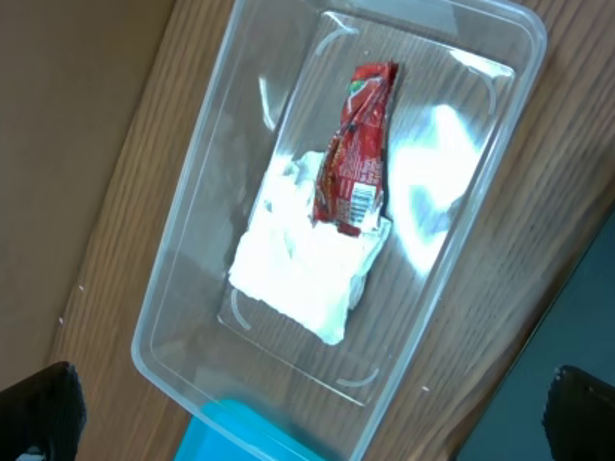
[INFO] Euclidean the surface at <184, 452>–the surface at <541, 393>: 13 inches
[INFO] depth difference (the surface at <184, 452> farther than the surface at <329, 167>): 5 inches
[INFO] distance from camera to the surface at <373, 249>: 15 inches
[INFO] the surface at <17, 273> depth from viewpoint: 18 inches
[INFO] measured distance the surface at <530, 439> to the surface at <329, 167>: 10 inches
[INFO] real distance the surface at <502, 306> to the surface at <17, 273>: 17 inches
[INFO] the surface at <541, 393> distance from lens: 14 inches
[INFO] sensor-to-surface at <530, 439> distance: 14 inches
